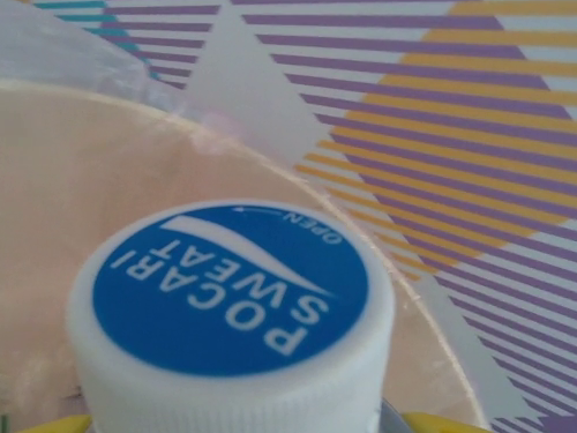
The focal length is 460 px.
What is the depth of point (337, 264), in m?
0.067
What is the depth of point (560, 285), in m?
0.183
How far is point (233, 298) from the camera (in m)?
0.061
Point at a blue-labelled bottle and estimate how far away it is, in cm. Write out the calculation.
Location: (230, 323)
Opposite edges: (79, 372), (384, 372)
Size in the image = 384 - 79 = 305 px
Real size ≈ 4.0 cm
Distance from the camera = focal length · real size / size in the image = 460 · 4.0 / 305 = 6.0 cm
